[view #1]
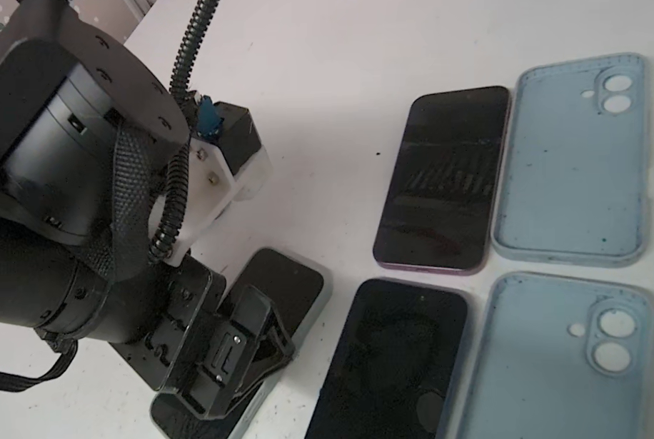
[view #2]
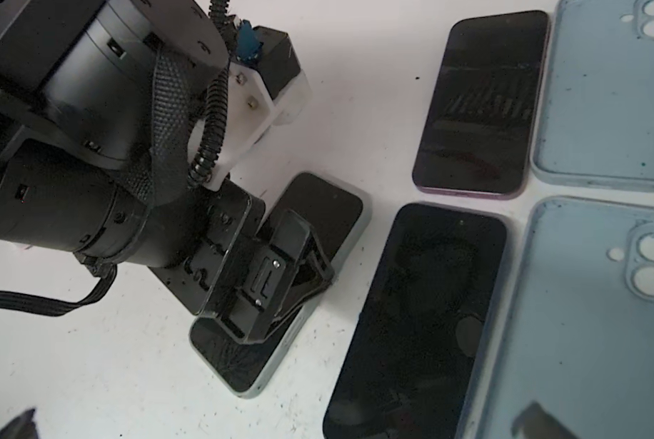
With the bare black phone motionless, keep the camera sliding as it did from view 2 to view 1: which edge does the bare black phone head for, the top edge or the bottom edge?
The bottom edge.
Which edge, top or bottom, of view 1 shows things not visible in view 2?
Top.
